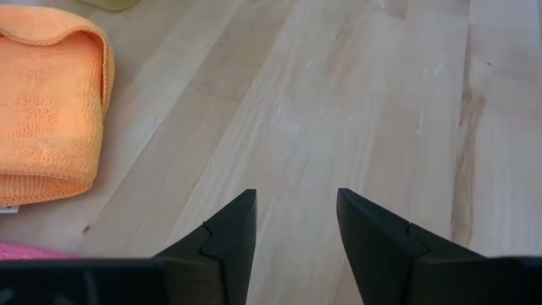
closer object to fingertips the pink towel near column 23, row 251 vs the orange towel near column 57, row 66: the pink towel
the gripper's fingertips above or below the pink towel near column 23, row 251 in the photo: above
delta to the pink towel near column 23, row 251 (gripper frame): left 147 mm; down 45 mm; forward 25 mm
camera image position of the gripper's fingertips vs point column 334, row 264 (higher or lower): higher
